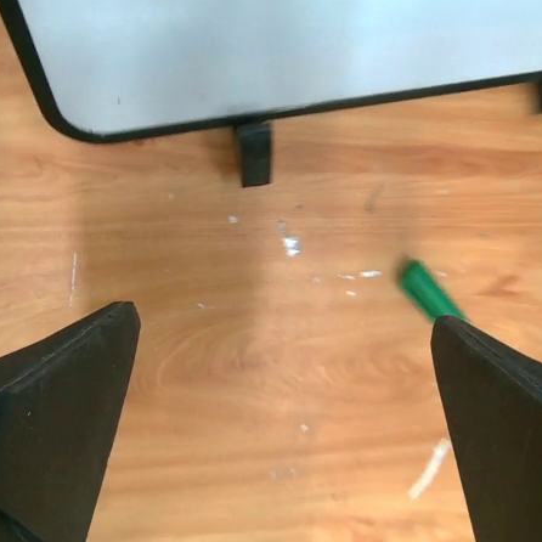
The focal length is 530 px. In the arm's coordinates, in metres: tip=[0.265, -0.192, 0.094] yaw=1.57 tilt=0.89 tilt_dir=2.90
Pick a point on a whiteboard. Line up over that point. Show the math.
Whiteboard: pixel (180, 40)
Going straight down, the gripper lands at: (231, 293)
Offset right in the image: about -0.028 m
Offset up in the image: about 0.085 m
Image right, in the arm's axes = (cos(yaw), sin(yaw)) = (cos(1.57), sin(1.57)) = (0.001, 1.000)
Image up, in the arm's axes = (-sin(yaw), cos(yaw)) = (-1.000, 0.001)
Move = offset right * image right + offset up * image up = -0.028 * (0.001, 1.000) + 0.085 * (-1.000, 0.001) = (-0.085, -0.028) m
Goal = tip + move = (0.265, -0.192) + (-0.085, -0.028) = (0.180, -0.220) m
Distance to move = sqrt((-0.085)^2 + (-0.028)^2) = 0.089 m
Lined up to begin with (within 0.02 m)? 0.089 >= 0.02, so no
